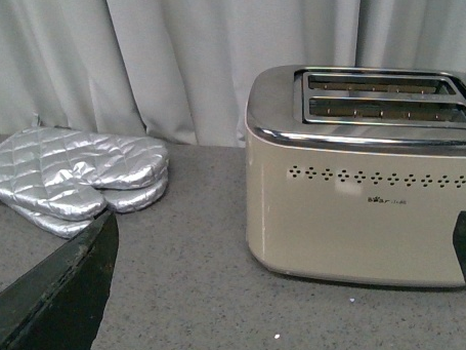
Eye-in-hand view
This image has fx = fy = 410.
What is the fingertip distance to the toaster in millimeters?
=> I estimate 253 mm.
